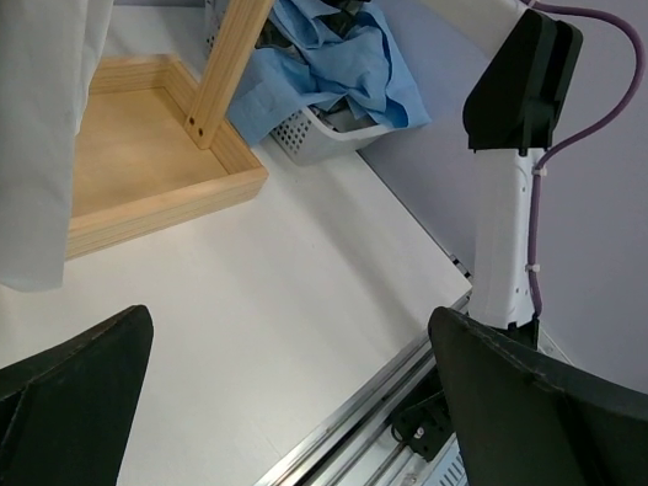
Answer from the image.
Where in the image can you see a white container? (x=311, y=135)
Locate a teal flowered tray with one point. teal flowered tray not found
